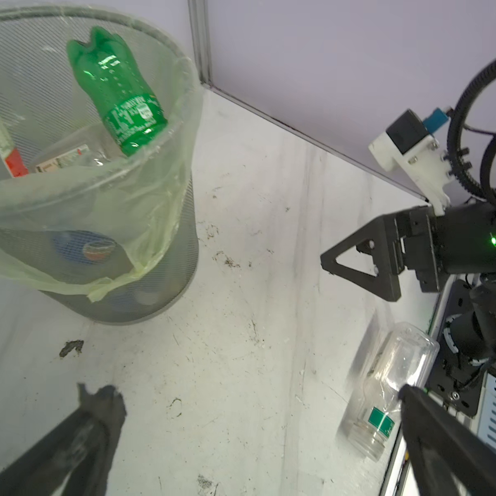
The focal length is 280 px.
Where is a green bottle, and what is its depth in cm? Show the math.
Location: (106, 73)
Edge pixels: (93, 101), (140, 74)
Apparent span = sqrt((140 - 93)**2 + (101 - 74)**2) = 54 px
True span ~ 5.3 cm
Depth = focal length * true span / apparent span = 280 * 5.3 / 54 = 27.5 cm
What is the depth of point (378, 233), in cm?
22.8
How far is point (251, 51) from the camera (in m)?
0.668
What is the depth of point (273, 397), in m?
0.384
